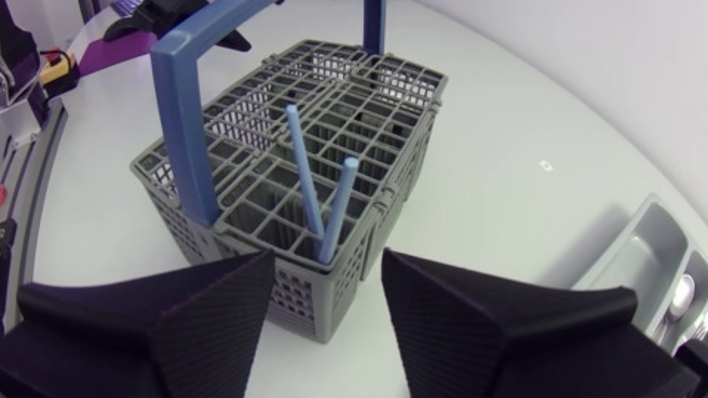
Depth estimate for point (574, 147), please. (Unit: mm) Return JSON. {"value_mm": 422}
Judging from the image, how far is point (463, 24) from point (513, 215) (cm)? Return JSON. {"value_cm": 61}
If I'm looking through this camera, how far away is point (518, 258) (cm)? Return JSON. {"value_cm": 30}
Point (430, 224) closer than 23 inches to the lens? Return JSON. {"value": true}
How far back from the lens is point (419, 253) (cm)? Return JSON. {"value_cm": 30}
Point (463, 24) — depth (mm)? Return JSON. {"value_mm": 733}
